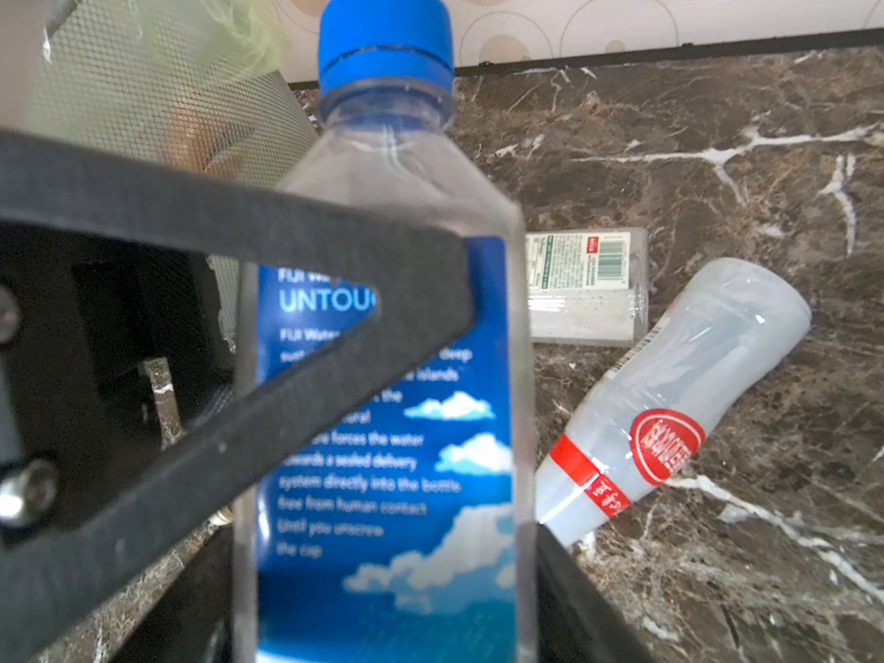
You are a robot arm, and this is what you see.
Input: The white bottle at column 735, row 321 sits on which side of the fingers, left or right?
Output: Confirmed: right.
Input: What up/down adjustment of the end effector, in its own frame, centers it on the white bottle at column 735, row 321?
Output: It's 1.3 inches down in the gripper's frame.
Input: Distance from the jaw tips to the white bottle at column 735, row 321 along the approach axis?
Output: That'd be 5.7 inches.
